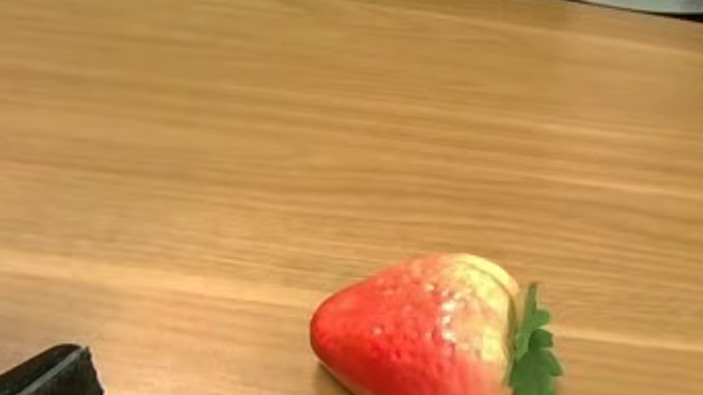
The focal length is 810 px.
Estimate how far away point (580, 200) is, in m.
0.399
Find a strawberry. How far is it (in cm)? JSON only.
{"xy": [430, 342], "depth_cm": 24.7}
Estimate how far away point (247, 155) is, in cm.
38.1
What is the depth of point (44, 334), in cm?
27.4
